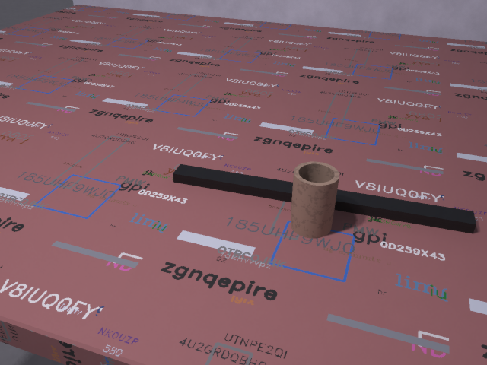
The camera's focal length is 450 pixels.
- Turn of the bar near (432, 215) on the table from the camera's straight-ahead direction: 74°
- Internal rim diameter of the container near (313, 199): 28 mm
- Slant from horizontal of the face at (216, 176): 1°
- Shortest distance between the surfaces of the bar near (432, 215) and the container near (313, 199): 10 mm
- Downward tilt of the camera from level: 33°
